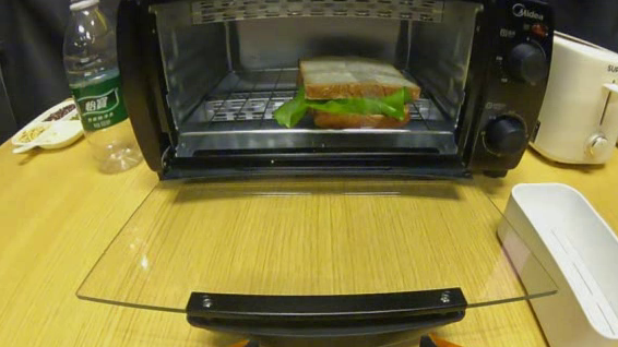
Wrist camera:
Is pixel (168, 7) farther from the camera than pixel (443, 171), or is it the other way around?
pixel (443, 171)
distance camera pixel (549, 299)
0.153 meters
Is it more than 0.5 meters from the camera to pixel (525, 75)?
no
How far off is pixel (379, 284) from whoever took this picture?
0.202 meters
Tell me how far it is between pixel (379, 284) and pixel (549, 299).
0.107 meters
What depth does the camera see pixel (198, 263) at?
0.225 meters
